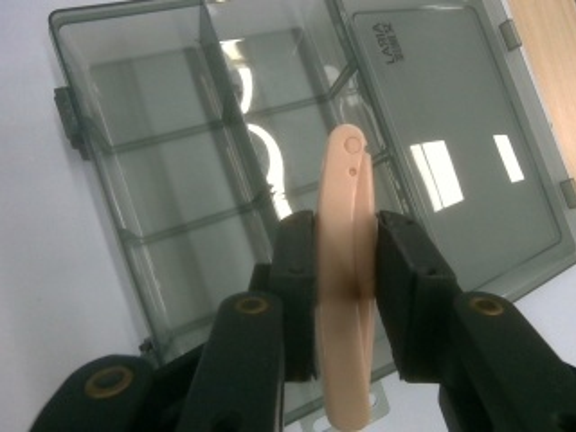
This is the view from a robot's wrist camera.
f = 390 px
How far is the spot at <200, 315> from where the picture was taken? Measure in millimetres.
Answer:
200
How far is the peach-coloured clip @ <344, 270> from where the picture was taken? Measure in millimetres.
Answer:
85
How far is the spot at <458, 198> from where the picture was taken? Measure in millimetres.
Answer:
237
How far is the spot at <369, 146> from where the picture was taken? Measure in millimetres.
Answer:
215
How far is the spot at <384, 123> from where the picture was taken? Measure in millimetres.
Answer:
201
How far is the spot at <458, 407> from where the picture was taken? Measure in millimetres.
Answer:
64
